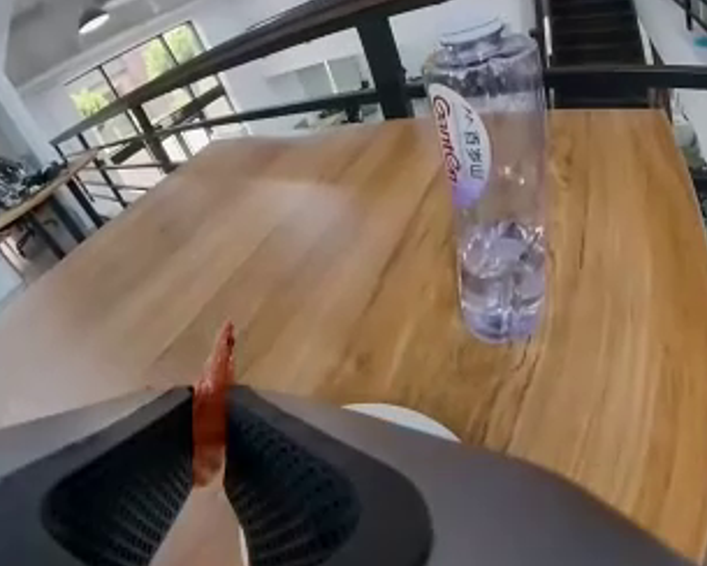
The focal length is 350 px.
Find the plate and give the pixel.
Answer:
(411,423)

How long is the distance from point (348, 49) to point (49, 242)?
18.818 feet

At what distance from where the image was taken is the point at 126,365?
347 millimetres

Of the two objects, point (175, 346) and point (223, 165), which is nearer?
point (175, 346)

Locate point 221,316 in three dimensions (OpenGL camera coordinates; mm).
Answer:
(-144, -41, -377)

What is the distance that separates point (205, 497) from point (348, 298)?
0.217m

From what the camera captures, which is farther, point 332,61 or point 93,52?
point 332,61

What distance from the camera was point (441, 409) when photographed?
0.262 meters

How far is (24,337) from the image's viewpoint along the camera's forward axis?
425mm

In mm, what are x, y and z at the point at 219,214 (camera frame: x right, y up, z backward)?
(-218, 112, -545)

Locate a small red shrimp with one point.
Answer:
[214, 374]

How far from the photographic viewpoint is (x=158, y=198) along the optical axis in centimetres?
67.9

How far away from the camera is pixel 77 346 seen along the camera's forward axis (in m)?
0.385

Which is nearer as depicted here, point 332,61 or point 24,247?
point 24,247

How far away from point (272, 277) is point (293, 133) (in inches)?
17.03

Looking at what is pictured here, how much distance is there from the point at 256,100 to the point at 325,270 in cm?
736.7

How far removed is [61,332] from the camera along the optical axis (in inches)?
16.24

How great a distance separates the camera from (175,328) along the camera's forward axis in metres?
0.377

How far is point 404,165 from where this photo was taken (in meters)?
0.496
